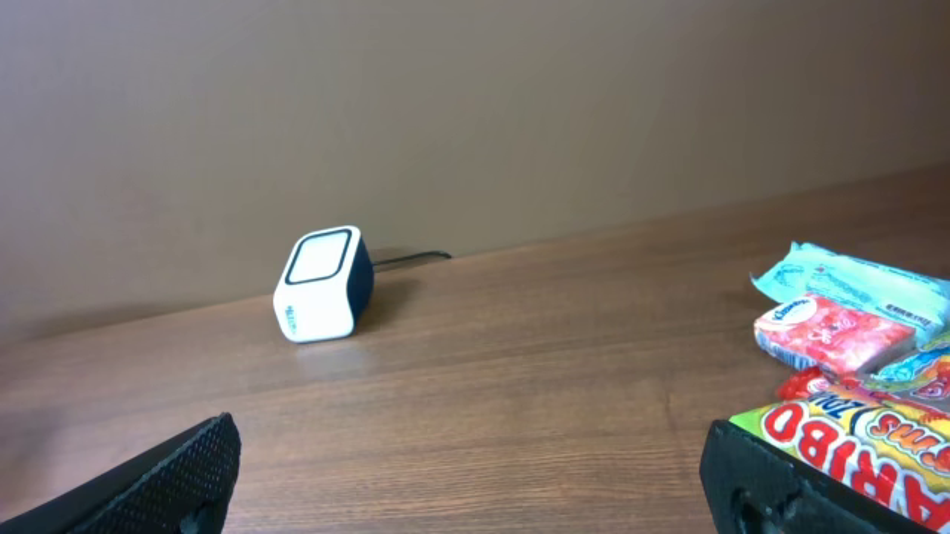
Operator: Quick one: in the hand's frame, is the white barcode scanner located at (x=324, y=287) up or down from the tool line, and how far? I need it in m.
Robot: 0.16 m down
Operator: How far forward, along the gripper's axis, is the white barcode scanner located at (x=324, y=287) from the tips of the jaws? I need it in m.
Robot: 0.38 m
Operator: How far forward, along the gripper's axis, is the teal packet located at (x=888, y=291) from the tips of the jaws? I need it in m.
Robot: 0.23 m
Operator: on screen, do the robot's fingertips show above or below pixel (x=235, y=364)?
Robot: below
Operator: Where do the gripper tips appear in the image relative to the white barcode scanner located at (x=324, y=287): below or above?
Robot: below
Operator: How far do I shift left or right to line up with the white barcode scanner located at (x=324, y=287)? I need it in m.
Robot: 0.16 m left
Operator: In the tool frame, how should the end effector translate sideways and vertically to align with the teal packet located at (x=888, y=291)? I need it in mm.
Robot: 296 mm right; 87 mm down
